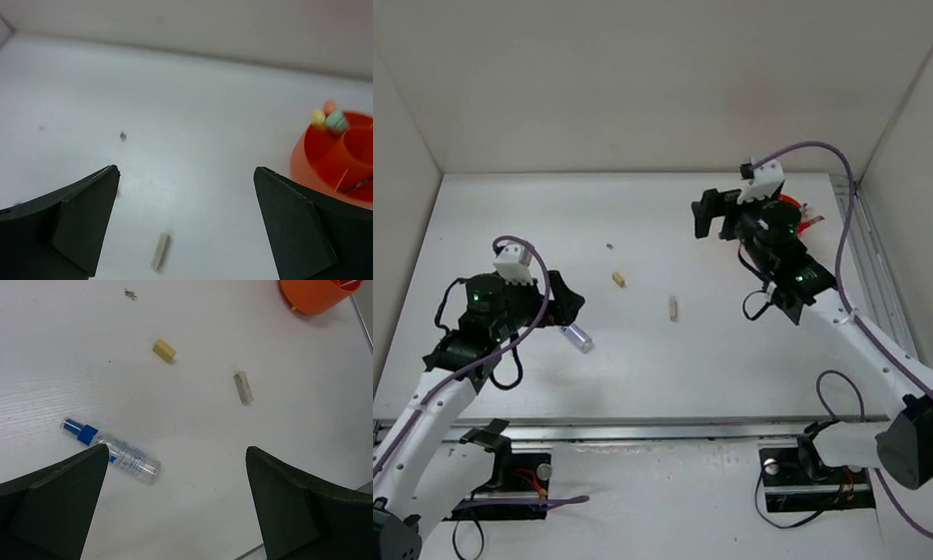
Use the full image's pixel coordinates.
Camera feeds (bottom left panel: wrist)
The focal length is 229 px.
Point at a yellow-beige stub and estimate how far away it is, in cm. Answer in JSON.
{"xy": [164, 349], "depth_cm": 34.1}
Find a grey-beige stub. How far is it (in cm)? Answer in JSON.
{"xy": [244, 387], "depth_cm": 38.7}
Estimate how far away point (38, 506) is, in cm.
8.0
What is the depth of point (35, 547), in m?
0.079
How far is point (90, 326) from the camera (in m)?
0.324
